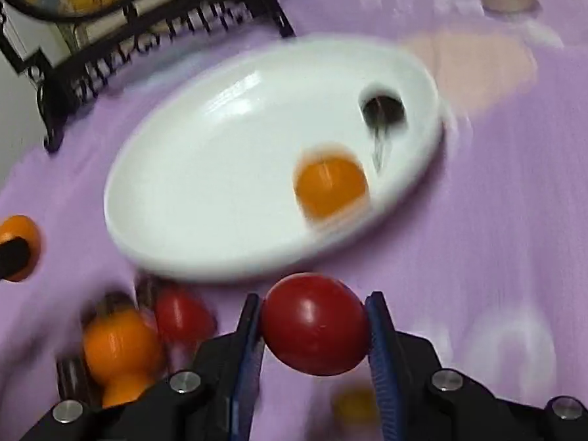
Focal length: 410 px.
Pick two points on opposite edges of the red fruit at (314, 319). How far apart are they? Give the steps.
Real span ≈ 2.9 cm
Edge pixels: (314, 273), (314, 376)
Span in the image = 376 - 273 = 103 px
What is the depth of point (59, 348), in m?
0.233
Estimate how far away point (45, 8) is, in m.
0.414
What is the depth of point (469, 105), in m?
0.280
